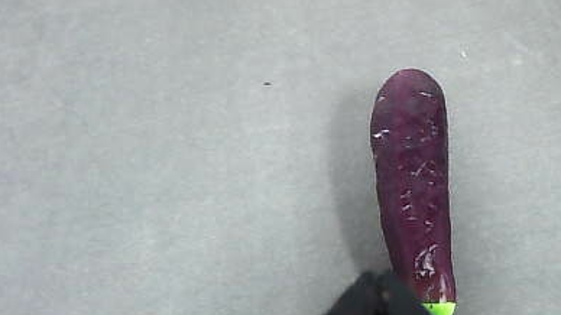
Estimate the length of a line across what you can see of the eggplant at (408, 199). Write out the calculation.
Physical span ≈ 3.7 cm
Edges: (378, 201), (448, 198)
Span in the image = √((448 - 378)² + (201 - 198)²) = 70 px
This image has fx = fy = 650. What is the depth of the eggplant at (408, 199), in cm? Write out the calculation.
Distance from the camera = focal length × physical span / span in the image = 650 × 3.7 / 70 = 34.4 cm
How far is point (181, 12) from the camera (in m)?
0.472
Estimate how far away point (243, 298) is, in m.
0.356
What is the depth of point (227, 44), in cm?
45.2
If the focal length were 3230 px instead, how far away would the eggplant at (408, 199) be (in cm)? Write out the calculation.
Distance from the camera = focal length × physical span / span in the image = 3230 × 3.7 / 70 = 170.7 cm
